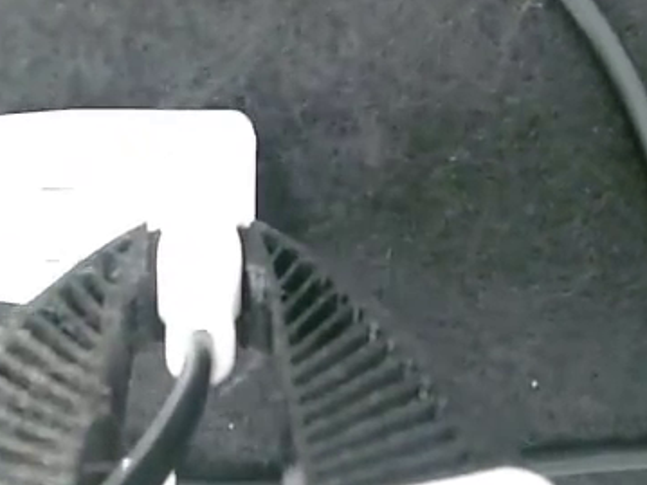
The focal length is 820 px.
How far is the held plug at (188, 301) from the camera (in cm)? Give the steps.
Physical size ≈ 1.2 cm
Edge pixels: (157, 301), (238, 301)
Apparent size = 238 - 157 = 81 px
Depth = focal length * physical size / apparent size = 820 * 1.2 / 81 = 12.1 cm
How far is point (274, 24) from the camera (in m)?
0.139
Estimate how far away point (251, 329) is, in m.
0.118
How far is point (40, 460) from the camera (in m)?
0.082
